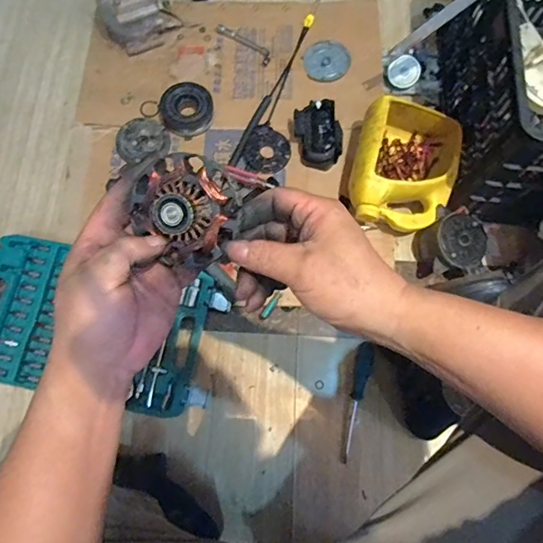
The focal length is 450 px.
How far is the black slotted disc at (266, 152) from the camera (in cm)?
88.1
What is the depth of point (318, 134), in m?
0.828
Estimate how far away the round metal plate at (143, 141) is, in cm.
88.5
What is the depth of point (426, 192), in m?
0.754
